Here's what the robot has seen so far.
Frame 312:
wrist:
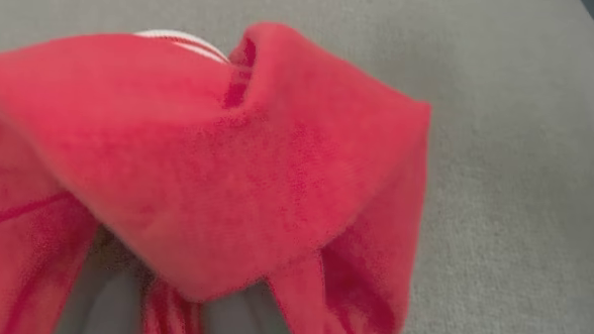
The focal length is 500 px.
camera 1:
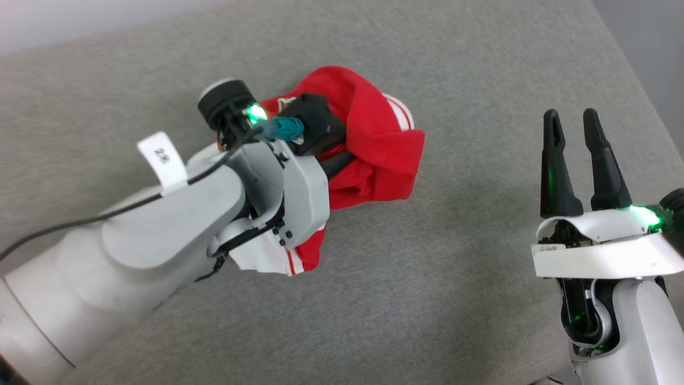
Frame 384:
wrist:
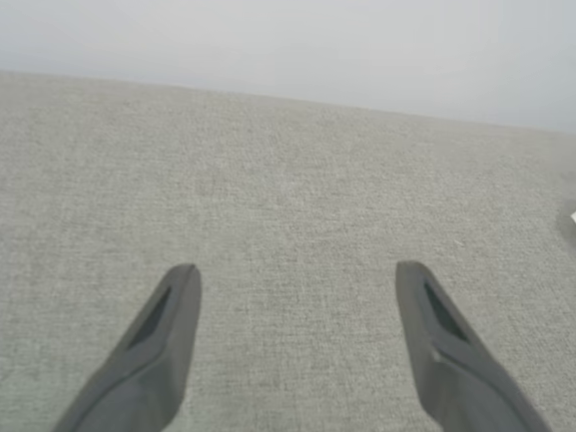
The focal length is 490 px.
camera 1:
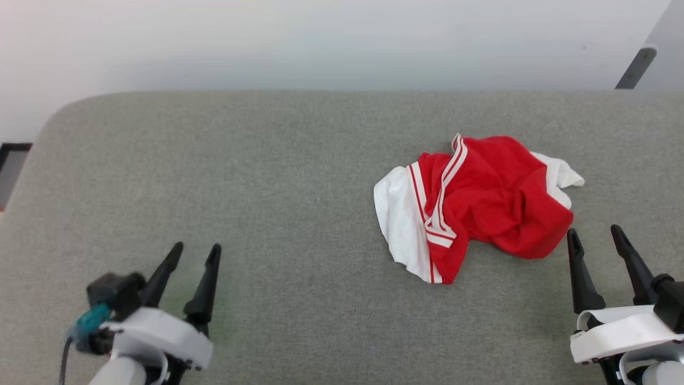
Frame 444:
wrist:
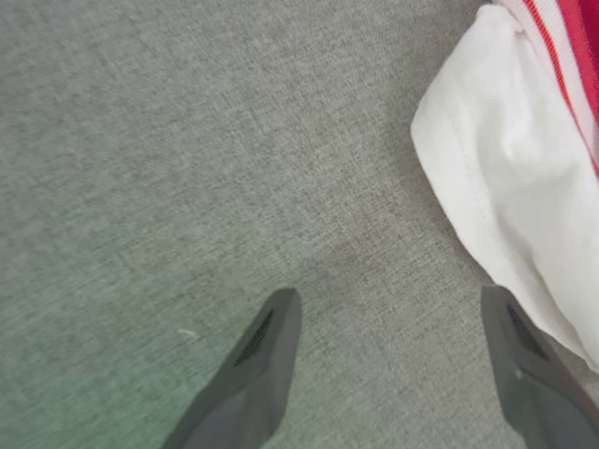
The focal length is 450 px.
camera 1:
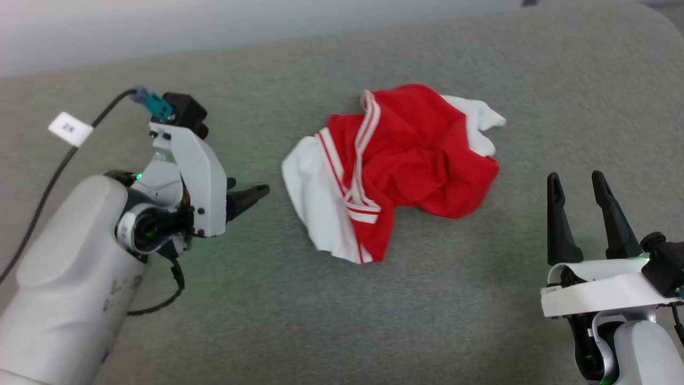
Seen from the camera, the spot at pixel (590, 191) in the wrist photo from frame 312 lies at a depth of 29.6 centimetres.
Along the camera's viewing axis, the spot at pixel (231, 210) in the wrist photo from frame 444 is 13.2 centimetres out.
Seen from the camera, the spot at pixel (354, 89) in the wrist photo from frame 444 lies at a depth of 14.6 centimetres.
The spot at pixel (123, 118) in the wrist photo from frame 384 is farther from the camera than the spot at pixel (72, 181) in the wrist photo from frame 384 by 6.0 centimetres.
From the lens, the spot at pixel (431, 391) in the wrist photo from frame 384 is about 8.0 centimetres away.
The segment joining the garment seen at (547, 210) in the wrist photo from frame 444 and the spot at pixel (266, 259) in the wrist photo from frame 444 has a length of 8.4 centimetres.
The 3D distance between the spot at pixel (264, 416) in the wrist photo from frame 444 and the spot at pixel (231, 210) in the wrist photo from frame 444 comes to 6.4 centimetres.
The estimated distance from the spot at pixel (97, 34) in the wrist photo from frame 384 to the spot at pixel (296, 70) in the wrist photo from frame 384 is 20.9 centimetres.
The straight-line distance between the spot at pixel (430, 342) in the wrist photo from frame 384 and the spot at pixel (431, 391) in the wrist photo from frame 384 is 0.8 centimetres.
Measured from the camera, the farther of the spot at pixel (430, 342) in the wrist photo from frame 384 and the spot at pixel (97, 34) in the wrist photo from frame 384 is the spot at pixel (97, 34) in the wrist photo from frame 384.
